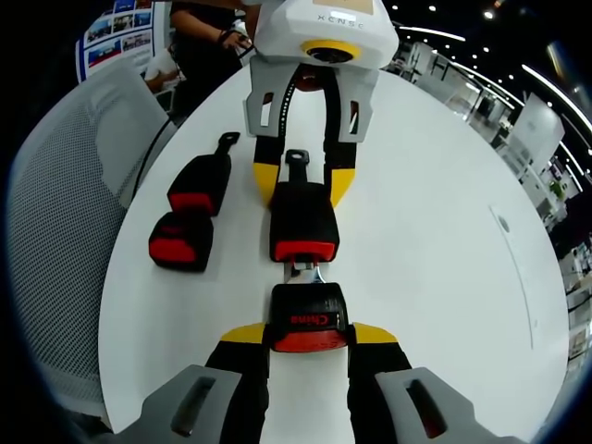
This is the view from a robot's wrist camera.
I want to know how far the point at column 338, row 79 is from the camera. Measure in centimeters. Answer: 11.1
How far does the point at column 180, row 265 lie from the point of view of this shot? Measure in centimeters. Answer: 13.3
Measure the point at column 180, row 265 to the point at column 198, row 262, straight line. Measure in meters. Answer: 0.017
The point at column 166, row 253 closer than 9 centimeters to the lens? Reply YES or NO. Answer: NO.
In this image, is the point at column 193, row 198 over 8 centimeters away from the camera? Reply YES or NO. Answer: YES.
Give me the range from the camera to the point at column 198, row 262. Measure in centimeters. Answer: 13.4
